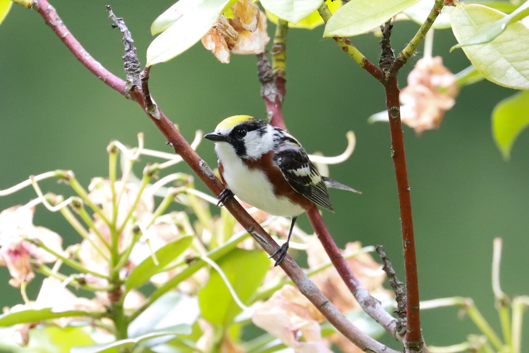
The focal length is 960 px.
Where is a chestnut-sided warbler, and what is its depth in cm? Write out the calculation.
Position in the image: (269, 170)
Edges: (217, 126), (332, 209)
Apparent size = √((332 - 217)² + (209 - 126)²) = 142 px
Physical size ≈ 8.0 cm
Depth = focal length × physical size / apparent size = 960 × 8.0 / 142 = 54.1 cm
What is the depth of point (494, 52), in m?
0.34
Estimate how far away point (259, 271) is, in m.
0.45
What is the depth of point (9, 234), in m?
0.41
